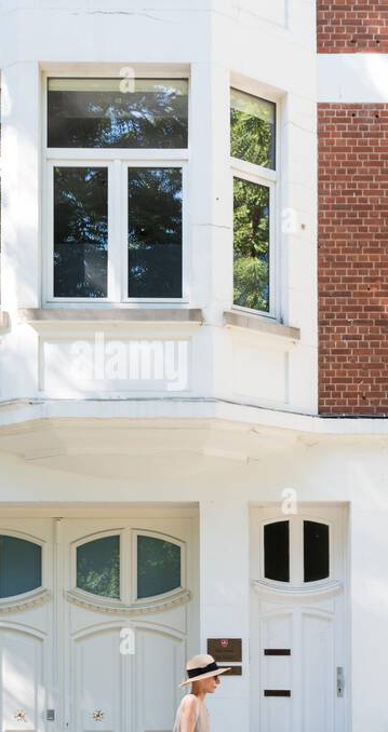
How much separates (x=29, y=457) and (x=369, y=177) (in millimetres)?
3708

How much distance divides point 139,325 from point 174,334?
276 mm

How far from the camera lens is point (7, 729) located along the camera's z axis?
427 inches

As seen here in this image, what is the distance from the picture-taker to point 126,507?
434 inches

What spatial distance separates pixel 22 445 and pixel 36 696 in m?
2.27

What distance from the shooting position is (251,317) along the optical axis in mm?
10305

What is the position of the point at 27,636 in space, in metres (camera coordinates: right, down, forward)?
(-1.41, 2.30, 10.96)

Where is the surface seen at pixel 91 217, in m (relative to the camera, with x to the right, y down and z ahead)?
(-0.82, -1.18, 10.41)

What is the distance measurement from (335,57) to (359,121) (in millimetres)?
579

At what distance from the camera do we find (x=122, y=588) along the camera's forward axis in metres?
11.1

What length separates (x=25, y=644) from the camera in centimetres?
1096

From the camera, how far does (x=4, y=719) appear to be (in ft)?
35.6

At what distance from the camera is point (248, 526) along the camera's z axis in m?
10.8

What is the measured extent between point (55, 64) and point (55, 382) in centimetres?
254

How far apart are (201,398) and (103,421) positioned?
762mm

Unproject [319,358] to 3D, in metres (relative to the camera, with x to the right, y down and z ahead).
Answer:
(1.04, -0.06, 10.93)

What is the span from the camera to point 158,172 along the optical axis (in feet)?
34.3

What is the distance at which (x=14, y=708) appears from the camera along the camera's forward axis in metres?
10.9
